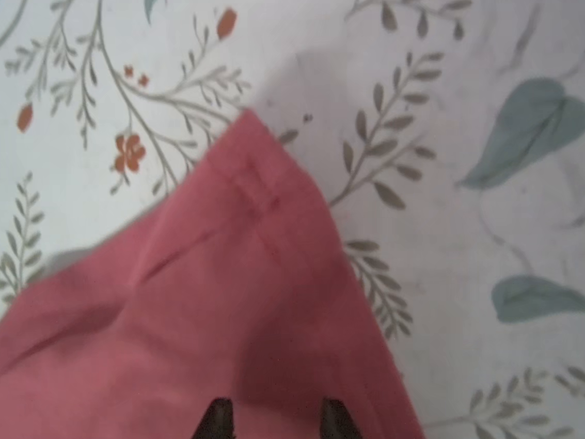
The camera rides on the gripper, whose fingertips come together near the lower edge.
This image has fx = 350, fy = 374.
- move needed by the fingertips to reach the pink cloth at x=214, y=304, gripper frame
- 2cm left, 2cm up, 2cm forward
